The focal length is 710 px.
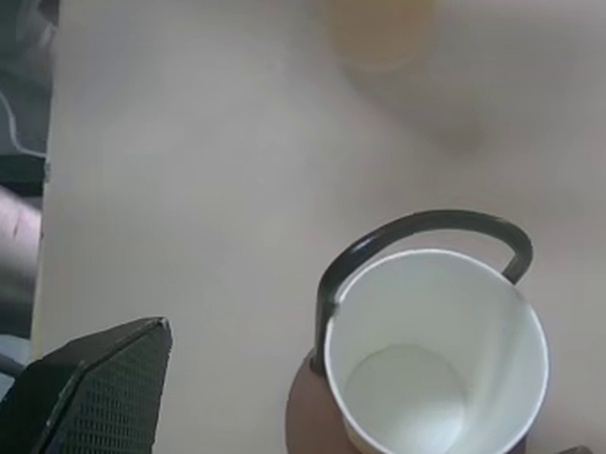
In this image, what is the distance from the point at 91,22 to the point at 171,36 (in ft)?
0.148

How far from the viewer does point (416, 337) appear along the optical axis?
31.5 cm

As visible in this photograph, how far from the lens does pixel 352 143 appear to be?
0.369 metres

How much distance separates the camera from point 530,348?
241 millimetres

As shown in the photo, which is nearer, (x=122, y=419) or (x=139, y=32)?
(x=122, y=419)

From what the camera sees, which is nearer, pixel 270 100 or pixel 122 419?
pixel 122 419

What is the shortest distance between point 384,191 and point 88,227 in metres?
0.147

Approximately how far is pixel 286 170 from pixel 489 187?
0.104m

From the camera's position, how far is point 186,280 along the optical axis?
33.8 centimetres

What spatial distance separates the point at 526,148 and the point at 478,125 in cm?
2.8

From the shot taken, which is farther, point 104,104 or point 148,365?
point 104,104

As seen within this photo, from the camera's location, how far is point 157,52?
1.288 ft

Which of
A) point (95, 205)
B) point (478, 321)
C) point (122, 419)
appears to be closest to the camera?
point (122, 419)

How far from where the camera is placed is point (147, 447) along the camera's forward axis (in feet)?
0.302

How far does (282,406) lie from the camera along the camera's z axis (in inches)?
12.26

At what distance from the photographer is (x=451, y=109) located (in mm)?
377

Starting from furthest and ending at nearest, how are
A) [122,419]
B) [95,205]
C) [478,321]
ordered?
1. [95,205]
2. [478,321]
3. [122,419]

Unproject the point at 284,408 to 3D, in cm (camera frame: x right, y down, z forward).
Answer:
(-0.8, 8.1, 31.1)

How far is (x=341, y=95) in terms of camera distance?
0.381 m

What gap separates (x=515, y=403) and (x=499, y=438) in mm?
15

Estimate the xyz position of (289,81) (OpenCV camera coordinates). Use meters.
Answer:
(-0.007, -0.078, 0.385)

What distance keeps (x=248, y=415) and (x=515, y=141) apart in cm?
19.7

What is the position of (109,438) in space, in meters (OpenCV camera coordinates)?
(-0.022, 0.024, 0.079)
